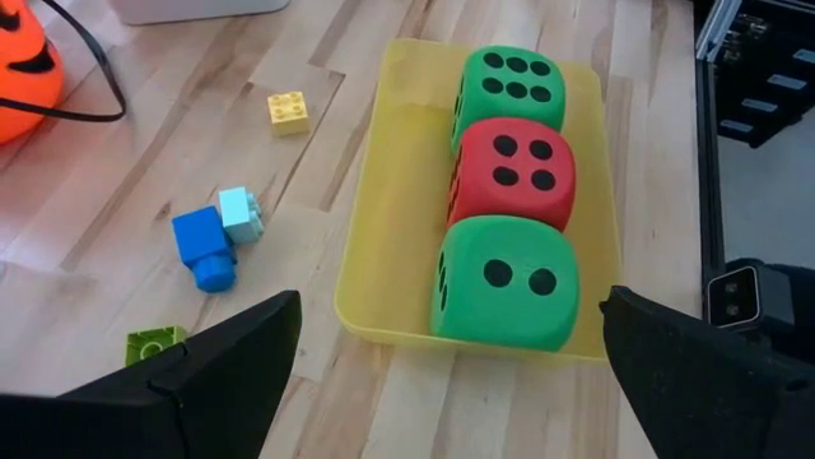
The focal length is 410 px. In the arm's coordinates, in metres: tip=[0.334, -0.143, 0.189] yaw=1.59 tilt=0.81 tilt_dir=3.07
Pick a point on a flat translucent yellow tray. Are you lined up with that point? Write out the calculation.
Flat translucent yellow tray: pixel (381, 191)
Spot straight below the gripper: (398, 388)
Gap right in the image ~ -0.018 m
Gap up in the image ~ 0.162 m
Image right, in the arm's axes = (cos(yaw), sin(yaw)) = (cos(1.59), sin(1.59)) = (-0.019, 1.000)
Image up, in the arm's axes = (-sin(yaw), cos(yaw)) = (-1.000, -0.019)
Move = gap right * image right + gap up * image up = -0.018 * (-0.019, 1.000) + 0.162 * (-1.000, -0.019) = (-0.162, -0.021) m
New position = tip + move = (0.334, -0.143) + (-0.162, -0.021) = (0.172, -0.164) m
Length of the move = sqrt((-0.162)**2 + (-0.021)**2) = 0.163 m
Lined up (within 0.02 m)? 0.163 >= 0.02, so no
